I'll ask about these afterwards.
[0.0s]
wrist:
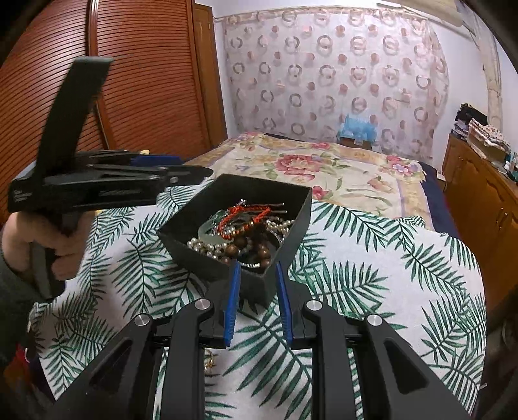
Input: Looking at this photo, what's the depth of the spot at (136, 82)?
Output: 2.3 feet
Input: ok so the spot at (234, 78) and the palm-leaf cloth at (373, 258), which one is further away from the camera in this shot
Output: The spot at (234, 78)
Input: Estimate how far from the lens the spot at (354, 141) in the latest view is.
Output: 5.1 feet
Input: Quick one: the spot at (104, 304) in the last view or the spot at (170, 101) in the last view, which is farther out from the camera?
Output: The spot at (170, 101) in the last view
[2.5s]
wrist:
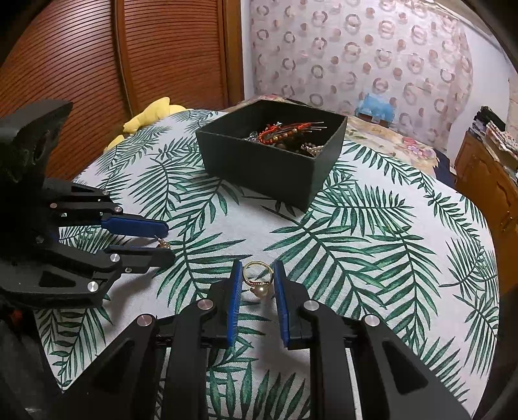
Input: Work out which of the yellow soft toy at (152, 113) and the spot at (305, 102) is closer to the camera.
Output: The yellow soft toy at (152, 113)
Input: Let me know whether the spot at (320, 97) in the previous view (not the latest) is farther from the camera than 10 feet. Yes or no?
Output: No
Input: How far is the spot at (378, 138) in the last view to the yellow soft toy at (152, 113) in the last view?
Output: 3.8 feet
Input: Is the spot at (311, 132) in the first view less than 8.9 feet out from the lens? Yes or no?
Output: Yes
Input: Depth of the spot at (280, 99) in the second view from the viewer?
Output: 4.2 feet
